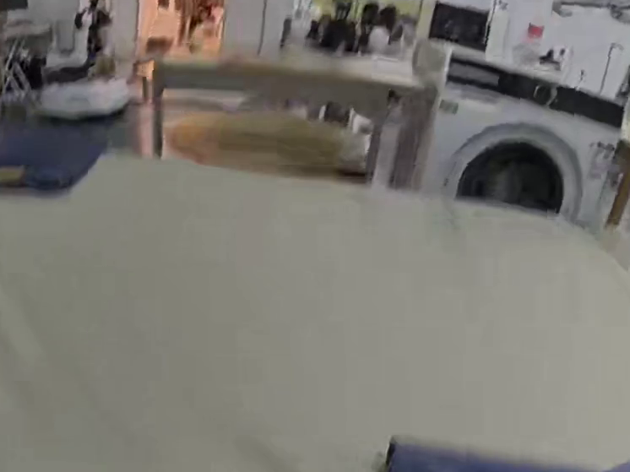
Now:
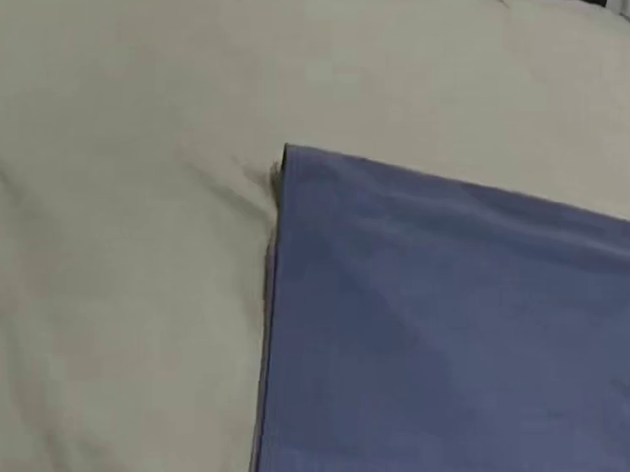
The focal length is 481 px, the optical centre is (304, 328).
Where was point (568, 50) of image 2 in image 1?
[514, 286]
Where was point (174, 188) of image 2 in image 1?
[245, 453]
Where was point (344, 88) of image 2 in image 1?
[344, 367]
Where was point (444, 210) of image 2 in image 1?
[405, 462]
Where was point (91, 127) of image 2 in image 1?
[184, 402]
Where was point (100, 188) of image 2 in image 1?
[199, 451]
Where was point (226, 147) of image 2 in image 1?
[273, 422]
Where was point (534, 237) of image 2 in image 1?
out of view
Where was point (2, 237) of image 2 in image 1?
out of view
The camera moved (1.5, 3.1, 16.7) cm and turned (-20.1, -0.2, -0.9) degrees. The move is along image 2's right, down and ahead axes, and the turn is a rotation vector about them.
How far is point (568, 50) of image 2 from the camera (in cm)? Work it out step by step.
Match in image 1: (514, 286)
Lens distortion: too large to triangulate
Depth by eye ≈ 42.1 cm
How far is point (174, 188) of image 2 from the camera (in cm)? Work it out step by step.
Match in image 1: (245, 453)
Lens distortion: too large to triangulate
Depth by eye ≈ 21.5 cm
